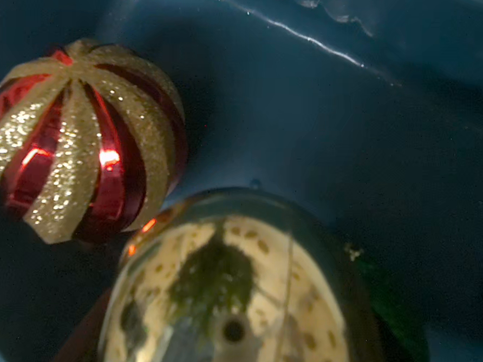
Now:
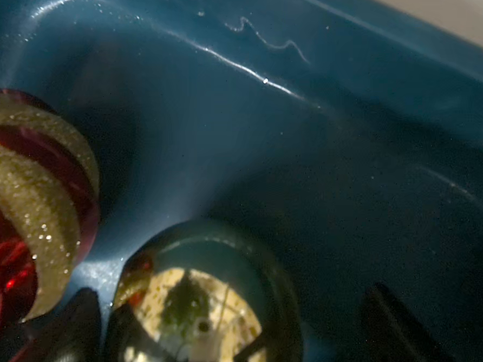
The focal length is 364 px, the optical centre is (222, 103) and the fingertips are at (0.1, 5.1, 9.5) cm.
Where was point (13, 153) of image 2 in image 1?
[136, 87]
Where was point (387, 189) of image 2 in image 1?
[438, 144]
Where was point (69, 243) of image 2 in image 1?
[169, 165]
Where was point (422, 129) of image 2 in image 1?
[472, 85]
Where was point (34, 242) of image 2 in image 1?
[147, 158]
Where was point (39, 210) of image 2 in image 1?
[152, 132]
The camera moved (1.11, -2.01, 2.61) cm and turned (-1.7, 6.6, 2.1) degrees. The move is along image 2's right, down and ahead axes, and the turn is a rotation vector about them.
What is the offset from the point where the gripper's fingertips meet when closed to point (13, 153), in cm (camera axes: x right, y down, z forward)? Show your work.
In image 1: (136, 87)
Lens distortion: small
Without the rotation = (136, 87) rotated by (1.7, -6.6, -2.1) degrees = (89, 79)
Parallax in x = 89 - 13 = 76 px
Pixels from centre = 89 - 222 = -133 px
Depth = (focal length · move right - pixels from centre · move ahead) / parallax = (364 · 1.11 - (-133) · 2.61) / 76 = (404.04 - (-347.13)) / 76 = 751.17 / 76 = 9.9 cm
Right of the camera = (x - centre x) · depth / focal length = (13 - 222) · 9.9 / 364 = -5.7 cm
Down from the camera = (y - centre y) · depth / focal length = (153 - 103) · 9.9 / 364 = 1.4 cm
Offset = (right, down, depth) - fingertips = (-5.7, 1.4, 9.9) - (0.1, 5.1, 9.5) = (-5.8, -3.7, 0.4) cm
Between the fingers? no
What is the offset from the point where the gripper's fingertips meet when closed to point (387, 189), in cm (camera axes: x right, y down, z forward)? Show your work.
In image 1: (438, 144)
Lens distortion: small
Without the rotation = (438, 144) rotated by (1.7, -6.6, -2.1) degrees = (385, 124)
Parallax in y = 124 - 189 = -65 px
Pixels from centre = 124 - 103 = 21 px
Depth = (focal length · move down - pixels from centre · move ahead) / parallax = (364 · (-2.01) - 21 · 2.61) / (-65) = (-731.64 - 54.81) / (-65) = -786.45 / (-65) = 12.1 cm
Right of the camera ≈ 5.5 cm
Down from the camera ≈ 2.7 cm
Offset = (right, down, depth) - fingertips = (5.5, 2.7, 12.1) - (0.1, 5.1, 9.5) = (5.4, -2.4, 2.6) cm
Between the fingers? no
